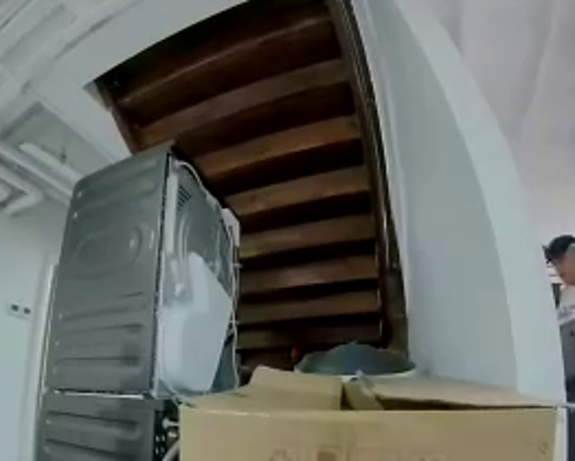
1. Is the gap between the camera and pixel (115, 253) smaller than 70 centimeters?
Nope
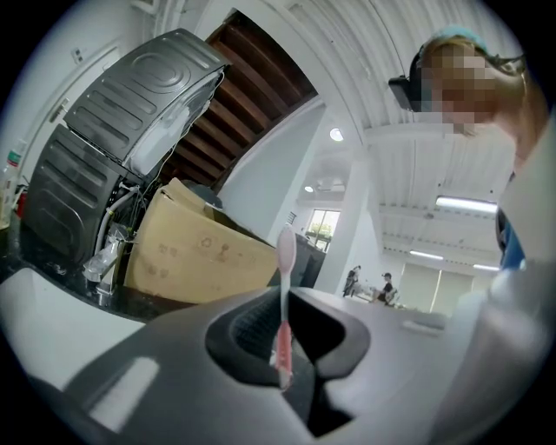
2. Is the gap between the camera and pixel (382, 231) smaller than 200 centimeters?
Nope
